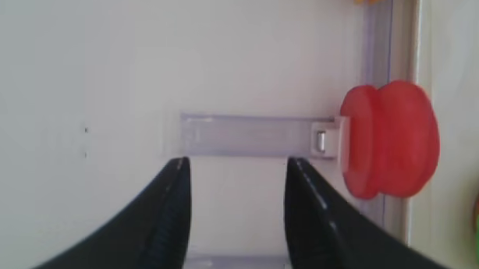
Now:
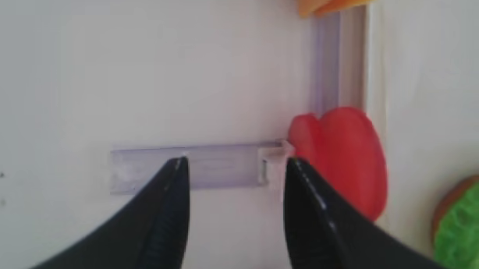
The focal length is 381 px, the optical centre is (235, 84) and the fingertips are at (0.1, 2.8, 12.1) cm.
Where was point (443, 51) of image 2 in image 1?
out of view
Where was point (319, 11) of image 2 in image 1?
out of view
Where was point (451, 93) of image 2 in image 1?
out of view
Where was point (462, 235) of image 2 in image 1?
out of view
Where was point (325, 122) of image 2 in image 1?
[382, 94]
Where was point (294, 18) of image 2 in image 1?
[349, 4]
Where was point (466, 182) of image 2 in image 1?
out of view
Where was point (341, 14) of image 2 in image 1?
[394, 0]
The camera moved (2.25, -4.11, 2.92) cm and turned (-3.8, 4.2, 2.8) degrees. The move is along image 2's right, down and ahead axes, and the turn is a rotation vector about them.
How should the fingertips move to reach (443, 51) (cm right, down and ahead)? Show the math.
In image 1: out of view, so can't triangulate
Depth by eye ≈ 30.0 cm
Right of the camera ≈ 16.2 cm
Down from the camera ≈ -2.6 cm
From the fingertips = (right, down, depth) - fingertips = (16.2, -2.6, 30.0) - (0.1, 2.8, 12.1) = (16.1, -5.4, 17.9) cm
If I closed now, would that point be between the fingertips? no
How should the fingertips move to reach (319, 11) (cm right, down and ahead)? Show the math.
In image 1: out of view, so can't triangulate
Depth by eye ≈ 26.5 cm
Right of the camera = (x - centre x) × depth / focal length = (319 - 235) × 26.5 / 381 = 5.8 cm
Down from the camera = (y - centre y) × depth / focal length = (11 - 84) × 26.5 / 381 = -5.1 cm
From the fingertips = (right, down, depth) - fingertips = (5.8, -5.1, 26.5) - (0.1, 2.8, 12.1) = (5.7, -7.9, 14.4) cm
If I closed now, would that point be between the fingertips? no
